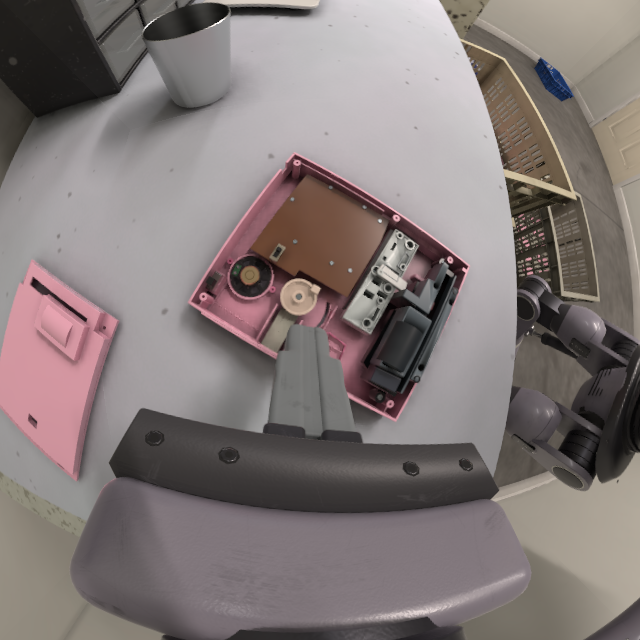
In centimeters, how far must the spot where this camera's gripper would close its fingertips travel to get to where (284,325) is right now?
4.1

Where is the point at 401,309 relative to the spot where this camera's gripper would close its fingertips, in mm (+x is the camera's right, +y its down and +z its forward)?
(66, -23, 39)

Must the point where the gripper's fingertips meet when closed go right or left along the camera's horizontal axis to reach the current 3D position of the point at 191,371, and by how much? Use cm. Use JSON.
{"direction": "left", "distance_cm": 8.4}

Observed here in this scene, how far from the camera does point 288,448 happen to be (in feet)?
0.197

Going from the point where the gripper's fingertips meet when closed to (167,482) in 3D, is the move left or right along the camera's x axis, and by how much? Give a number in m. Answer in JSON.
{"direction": "left", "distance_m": 0.021}

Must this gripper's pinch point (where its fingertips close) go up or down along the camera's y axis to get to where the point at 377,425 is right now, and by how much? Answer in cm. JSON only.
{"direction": "down", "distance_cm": 6.6}

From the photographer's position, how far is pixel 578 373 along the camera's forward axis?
45.80 inches

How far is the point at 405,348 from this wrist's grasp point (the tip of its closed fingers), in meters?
0.067

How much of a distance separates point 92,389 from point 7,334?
0.125 metres

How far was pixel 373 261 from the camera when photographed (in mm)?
200

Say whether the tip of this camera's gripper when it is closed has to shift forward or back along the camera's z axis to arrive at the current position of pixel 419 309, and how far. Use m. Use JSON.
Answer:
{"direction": "forward", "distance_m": 0.034}

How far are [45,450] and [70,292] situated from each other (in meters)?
0.148

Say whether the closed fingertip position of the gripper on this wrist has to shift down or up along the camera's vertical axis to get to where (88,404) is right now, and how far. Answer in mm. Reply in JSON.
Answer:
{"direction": "down", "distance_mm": 52}

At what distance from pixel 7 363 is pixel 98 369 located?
12.7cm

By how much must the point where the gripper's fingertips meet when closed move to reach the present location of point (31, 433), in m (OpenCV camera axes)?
(-0.256, 0.089, -0.009)

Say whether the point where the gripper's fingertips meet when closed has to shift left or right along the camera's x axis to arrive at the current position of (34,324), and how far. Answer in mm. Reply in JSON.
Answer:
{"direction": "left", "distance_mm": 226}

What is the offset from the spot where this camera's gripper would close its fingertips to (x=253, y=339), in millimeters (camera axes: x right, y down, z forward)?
(-36, -2, 31)

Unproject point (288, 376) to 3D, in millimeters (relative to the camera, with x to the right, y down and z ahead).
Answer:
(-12, 21, 102)

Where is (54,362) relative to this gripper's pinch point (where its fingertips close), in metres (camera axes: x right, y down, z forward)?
(-0.208, 0.019, 0.002)

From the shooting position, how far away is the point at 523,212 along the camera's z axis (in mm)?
699
